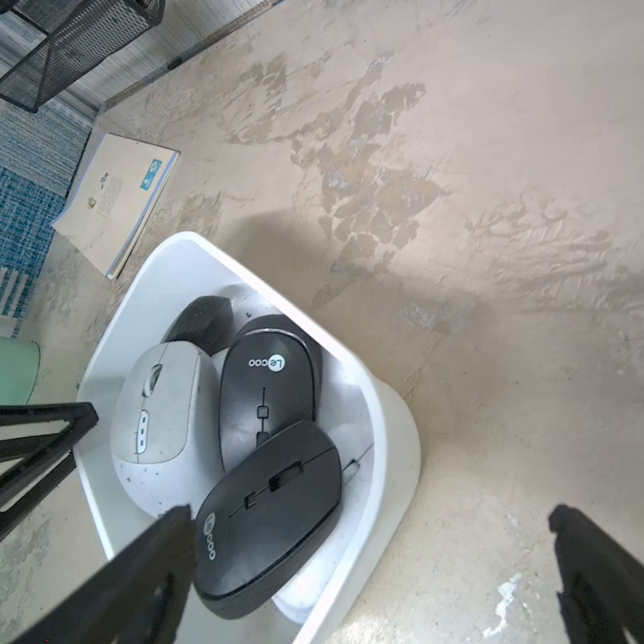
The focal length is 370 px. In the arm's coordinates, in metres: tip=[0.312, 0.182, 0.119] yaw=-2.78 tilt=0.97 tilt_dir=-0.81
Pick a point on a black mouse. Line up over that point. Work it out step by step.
Black mouse: pixel (267, 515)
Spot straight below the gripper: (483, 513)
Offset right in the picture: about -0.085 m
Offset up in the picture: about -0.001 m
Picture right, in the arm's axes = (cos(yaw), sin(yaw)) = (cos(-2.78), sin(-2.78)) = (-0.935, -0.354)
Picture up, in the arm's axes = (-sin(yaw), cos(yaw)) = (0.354, -0.935)
Move = offset right * picture right + offset up * picture up = -0.085 * (-0.935, -0.354) + (-0.001) * (0.354, -0.935) = (0.079, 0.031) m
New position = tip + move = (0.312, 0.182) + (0.079, 0.031) = (0.391, 0.213) m
Distance to move = sqrt(0.079^2 + 0.031^2) = 0.085 m
Lined up before moving (within 0.02 m)? 0.085 >= 0.02, so no
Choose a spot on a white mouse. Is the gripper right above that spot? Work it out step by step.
White mouse: pixel (165, 426)
Spot straight below the gripper: (483, 513)
Offset right in the picture: about -0.166 m
Offset up in the picture: about 0.041 m
Picture right, in the arm's axes = (cos(yaw), sin(yaw)) = (cos(-2.78), sin(-2.78)) = (-0.935, -0.354)
Picture up, in the arm's axes = (-sin(yaw), cos(yaw)) = (0.354, -0.935)
Move = offset right * picture right + offset up * picture up = -0.166 * (-0.935, -0.354) + 0.041 * (0.354, -0.935) = (0.170, 0.020) m
New position = tip + move = (0.312, 0.182) + (0.170, 0.020) = (0.482, 0.202) m
Distance to move = sqrt(0.170^2 + 0.020^2) = 0.171 m
Lined up (within 0.02 m)? 0.171 >= 0.02, so no
